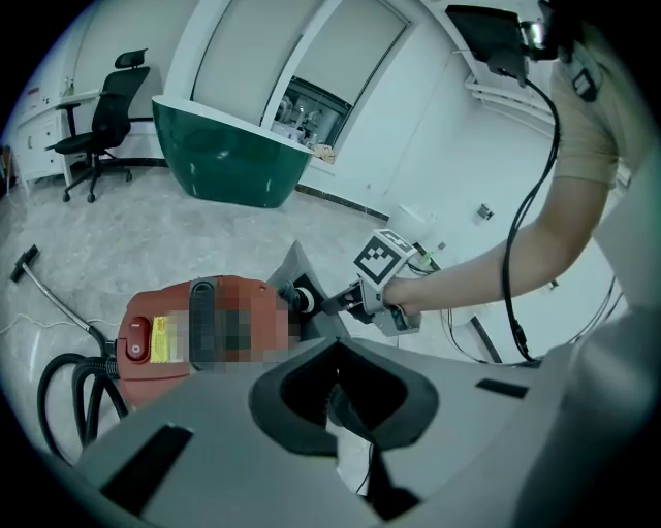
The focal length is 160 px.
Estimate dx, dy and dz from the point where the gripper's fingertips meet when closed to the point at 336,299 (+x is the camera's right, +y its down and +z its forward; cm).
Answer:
(-0.3, 1.1, 16.2)

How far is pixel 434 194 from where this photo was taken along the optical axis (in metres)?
1.99

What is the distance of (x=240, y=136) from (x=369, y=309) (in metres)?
1.09

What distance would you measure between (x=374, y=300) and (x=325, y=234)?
1.15 meters

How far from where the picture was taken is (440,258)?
1.93 meters

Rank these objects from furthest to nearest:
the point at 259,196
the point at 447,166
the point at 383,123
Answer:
the point at 447,166, the point at 383,123, the point at 259,196

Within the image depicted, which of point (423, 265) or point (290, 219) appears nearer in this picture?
point (290, 219)

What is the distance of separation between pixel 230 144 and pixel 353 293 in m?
1.07

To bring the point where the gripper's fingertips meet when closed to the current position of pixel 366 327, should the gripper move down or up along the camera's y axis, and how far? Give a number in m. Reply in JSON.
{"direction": "down", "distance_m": 0.303}

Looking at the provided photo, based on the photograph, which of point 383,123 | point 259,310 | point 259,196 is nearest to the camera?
point 259,310

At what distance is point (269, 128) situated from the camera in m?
1.17

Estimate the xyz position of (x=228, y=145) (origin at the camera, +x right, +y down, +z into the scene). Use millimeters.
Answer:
(-616, -694, 689)

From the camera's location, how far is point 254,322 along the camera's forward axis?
196 millimetres

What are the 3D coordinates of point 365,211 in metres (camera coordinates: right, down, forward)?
(0.476, -0.782, 2.276)

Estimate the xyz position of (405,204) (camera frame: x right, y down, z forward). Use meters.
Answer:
(1.193, -0.981, 2.385)

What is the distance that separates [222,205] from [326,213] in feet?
3.26

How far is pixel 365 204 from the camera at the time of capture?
2208 mm

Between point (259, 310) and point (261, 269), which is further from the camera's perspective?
point (261, 269)

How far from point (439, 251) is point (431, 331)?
1343mm

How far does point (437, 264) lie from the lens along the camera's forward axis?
1972 millimetres

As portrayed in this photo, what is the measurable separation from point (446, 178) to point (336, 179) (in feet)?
5.32

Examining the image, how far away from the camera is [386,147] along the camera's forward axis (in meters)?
1.63

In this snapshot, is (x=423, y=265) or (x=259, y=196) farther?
(x=423, y=265)

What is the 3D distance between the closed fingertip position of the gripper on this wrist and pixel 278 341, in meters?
0.13

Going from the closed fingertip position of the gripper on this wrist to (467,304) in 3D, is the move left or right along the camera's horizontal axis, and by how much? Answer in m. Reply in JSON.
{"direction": "right", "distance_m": 0.188}

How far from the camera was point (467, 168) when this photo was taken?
1563mm

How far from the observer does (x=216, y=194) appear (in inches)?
35.81
